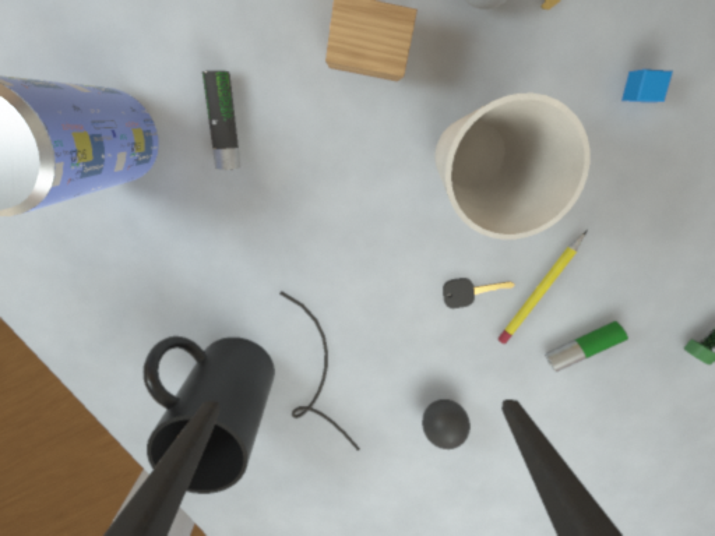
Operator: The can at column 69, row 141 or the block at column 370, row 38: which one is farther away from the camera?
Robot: the block
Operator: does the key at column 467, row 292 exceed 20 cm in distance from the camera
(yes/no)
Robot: yes
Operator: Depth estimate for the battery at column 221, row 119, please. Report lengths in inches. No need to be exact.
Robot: 11 in
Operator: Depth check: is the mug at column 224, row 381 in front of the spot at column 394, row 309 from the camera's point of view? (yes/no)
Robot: yes
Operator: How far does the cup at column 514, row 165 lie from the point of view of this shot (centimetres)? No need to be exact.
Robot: 30 cm
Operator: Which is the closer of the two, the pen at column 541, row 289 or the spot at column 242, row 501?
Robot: the pen at column 541, row 289
